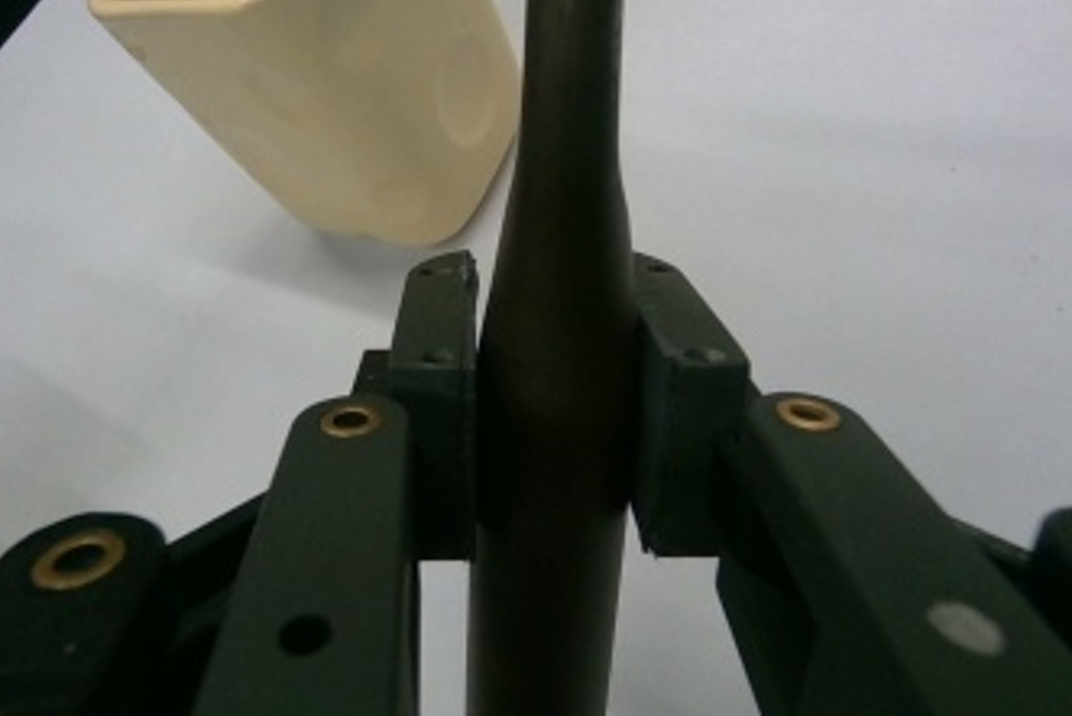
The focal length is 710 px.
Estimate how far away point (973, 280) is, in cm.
18.1
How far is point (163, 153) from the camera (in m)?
0.344
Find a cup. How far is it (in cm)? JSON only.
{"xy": [322, 85], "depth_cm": 18.1}
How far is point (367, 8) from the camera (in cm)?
17.7
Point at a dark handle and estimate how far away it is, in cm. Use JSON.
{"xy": [555, 390], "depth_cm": 8.2}
